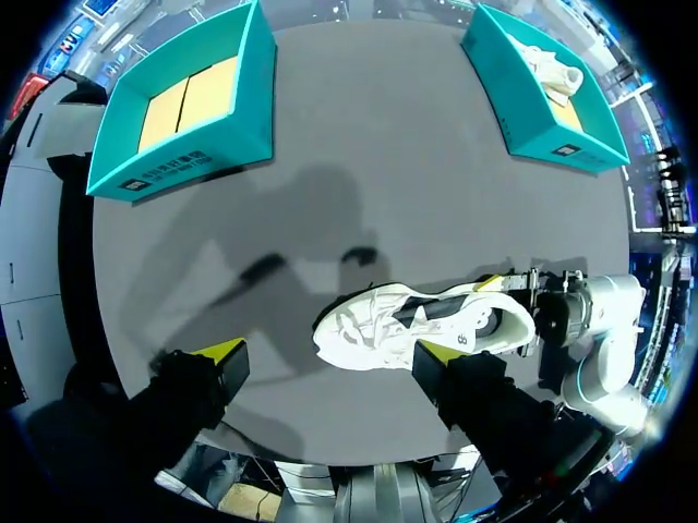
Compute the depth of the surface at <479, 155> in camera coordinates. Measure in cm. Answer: about 30 cm
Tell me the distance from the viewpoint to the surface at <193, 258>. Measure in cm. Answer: about 34 cm
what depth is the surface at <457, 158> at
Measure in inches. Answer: about 12 in
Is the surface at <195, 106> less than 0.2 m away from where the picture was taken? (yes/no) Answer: no
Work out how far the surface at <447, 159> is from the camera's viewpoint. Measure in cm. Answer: about 31 cm
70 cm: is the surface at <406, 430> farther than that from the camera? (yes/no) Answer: no
